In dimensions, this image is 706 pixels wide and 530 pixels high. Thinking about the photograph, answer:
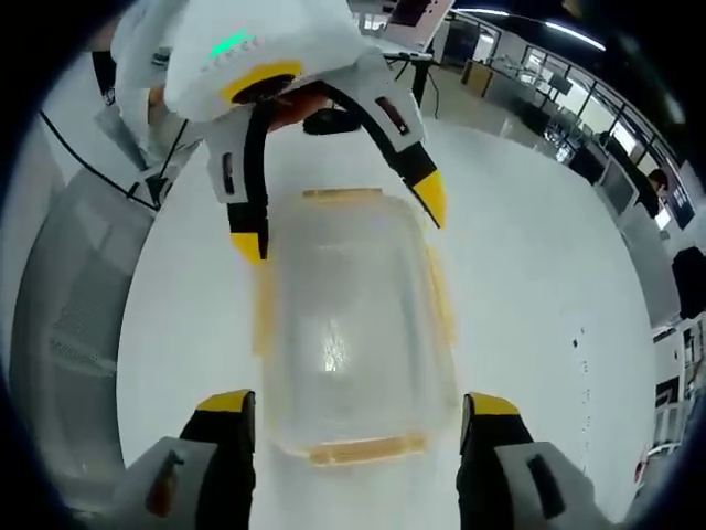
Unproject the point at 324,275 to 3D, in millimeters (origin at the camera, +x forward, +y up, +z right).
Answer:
(217, 6, -28)

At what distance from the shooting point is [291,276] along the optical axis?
0.214m

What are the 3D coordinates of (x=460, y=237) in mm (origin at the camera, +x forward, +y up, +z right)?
(255, 53, 127)

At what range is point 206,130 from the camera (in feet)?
0.304

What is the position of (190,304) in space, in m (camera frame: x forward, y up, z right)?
(0.198, -0.023, -0.170)

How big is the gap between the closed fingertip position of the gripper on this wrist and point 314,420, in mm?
79

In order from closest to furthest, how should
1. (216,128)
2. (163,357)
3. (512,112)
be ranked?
(216,128) < (163,357) < (512,112)

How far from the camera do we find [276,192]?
26.8 centimetres

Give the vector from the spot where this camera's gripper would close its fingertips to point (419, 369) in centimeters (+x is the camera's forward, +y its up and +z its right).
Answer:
(5.7, -1.9, 4.5)

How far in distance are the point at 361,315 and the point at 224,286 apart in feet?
0.458

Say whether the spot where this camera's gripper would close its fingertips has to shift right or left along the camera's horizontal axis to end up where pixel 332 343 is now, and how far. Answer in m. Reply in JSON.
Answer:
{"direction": "left", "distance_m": 0.029}

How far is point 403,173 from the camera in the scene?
0.129 meters

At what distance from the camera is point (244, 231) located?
0.482 ft

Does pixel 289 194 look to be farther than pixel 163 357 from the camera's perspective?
Yes

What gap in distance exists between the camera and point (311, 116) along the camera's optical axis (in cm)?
32.5

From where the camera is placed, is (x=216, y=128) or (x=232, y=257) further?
(x=232, y=257)

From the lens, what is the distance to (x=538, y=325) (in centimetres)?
21.2

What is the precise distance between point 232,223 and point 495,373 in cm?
26.4

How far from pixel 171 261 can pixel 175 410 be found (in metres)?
0.171

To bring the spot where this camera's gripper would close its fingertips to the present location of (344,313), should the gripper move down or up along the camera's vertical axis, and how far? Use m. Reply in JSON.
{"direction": "up", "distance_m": 0.029}

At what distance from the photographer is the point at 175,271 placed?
0.213m

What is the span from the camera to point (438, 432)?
0.163 metres

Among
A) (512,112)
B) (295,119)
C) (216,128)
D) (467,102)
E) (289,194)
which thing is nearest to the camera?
(216,128)

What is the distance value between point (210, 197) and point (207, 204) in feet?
0.051

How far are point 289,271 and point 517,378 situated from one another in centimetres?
26.1

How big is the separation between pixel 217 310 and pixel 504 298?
1.000 ft
